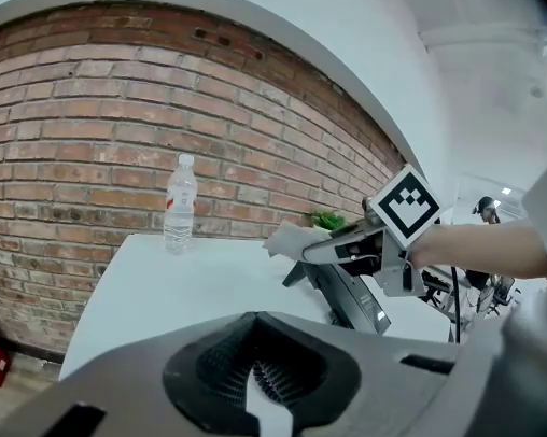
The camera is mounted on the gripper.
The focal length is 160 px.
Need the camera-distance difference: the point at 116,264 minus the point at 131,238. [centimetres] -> -11.0
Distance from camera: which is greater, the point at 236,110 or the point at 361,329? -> point at 236,110
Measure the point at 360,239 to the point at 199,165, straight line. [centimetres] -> 43.1
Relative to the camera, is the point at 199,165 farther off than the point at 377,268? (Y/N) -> Y
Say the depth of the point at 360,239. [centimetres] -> 19.1
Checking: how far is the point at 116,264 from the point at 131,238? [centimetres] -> 13.5
